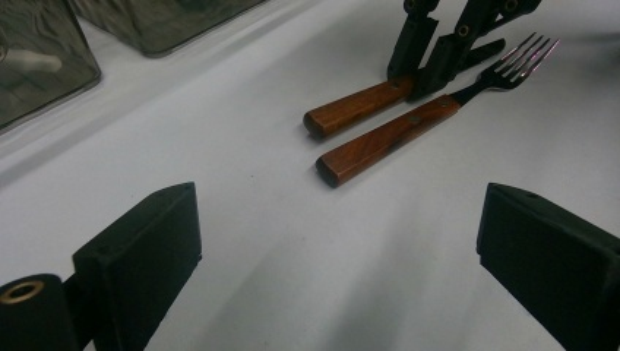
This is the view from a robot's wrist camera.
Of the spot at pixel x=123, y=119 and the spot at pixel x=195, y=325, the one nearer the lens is the spot at pixel x=195, y=325.
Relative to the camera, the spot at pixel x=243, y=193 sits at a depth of 5.8 inches.
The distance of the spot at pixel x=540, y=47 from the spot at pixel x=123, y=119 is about 12.2 inches.
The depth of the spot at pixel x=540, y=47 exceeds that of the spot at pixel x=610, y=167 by 3.0 inches.
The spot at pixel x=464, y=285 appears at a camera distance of 5.2 inches.
